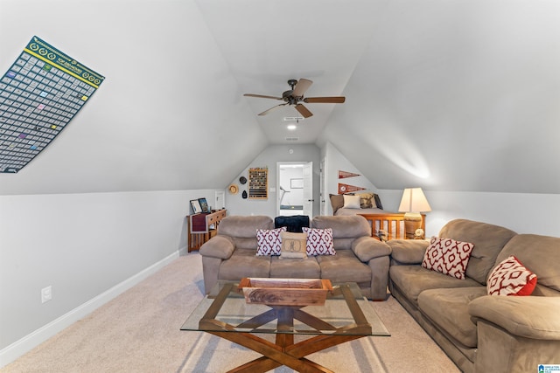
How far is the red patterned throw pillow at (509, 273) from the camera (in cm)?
181.4
